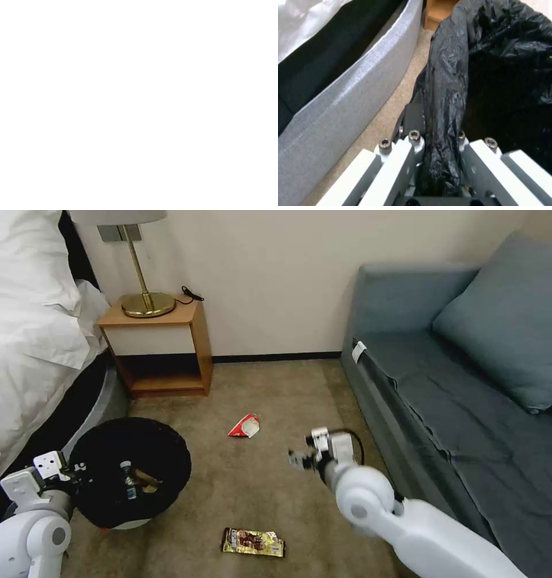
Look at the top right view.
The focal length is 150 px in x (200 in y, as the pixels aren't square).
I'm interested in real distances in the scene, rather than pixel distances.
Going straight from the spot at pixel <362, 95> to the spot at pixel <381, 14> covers 0.204 meters.
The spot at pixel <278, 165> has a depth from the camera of 0.302 meters.
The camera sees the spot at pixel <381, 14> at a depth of 0.465 meters.
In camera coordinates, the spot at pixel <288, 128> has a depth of 0.310 meters.
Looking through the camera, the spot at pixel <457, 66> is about 0.113 meters away.
